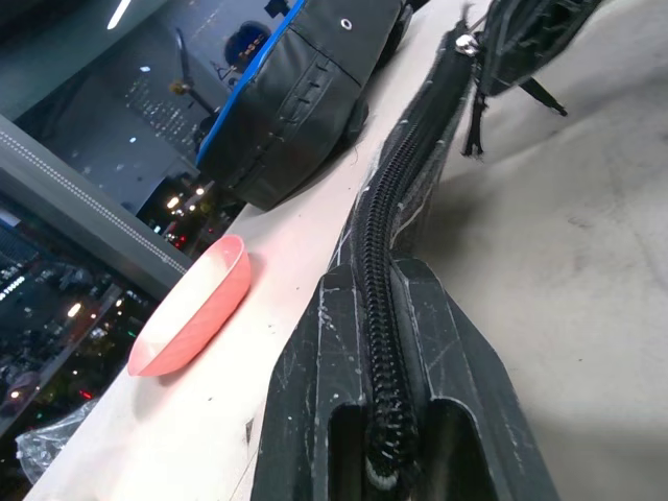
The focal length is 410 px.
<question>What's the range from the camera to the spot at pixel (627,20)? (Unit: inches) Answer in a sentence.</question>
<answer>The camera sees the spot at pixel (627,20) at a depth of 8.0 inches.</answer>
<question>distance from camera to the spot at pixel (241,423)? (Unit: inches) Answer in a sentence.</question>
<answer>The range from the camera to the spot at pixel (241,423) is 8.4 inches.</answer>
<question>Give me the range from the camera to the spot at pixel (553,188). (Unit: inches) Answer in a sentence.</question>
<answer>From the lens, the spot at pixel (553,188) is about 6.4 inches away.</answer>
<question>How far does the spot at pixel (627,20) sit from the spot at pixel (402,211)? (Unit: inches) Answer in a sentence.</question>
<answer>The estimated distance from the spot at pixel (627,20) to the spot at pixel (402,211) is 7.6 inches.</answer>
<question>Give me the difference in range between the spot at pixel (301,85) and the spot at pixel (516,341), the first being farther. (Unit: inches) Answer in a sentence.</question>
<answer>With the spot at pixel (516,341) set to zero depth, the spot at pixel (301,85) sits at 9.9 inches.</answer>
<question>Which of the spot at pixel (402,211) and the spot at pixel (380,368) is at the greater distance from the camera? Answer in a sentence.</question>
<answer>Between the spot at pixel (402,211) and the spot at pixel (380,368), the more distant from the lens is the spot at pixel (402,211).</answer>
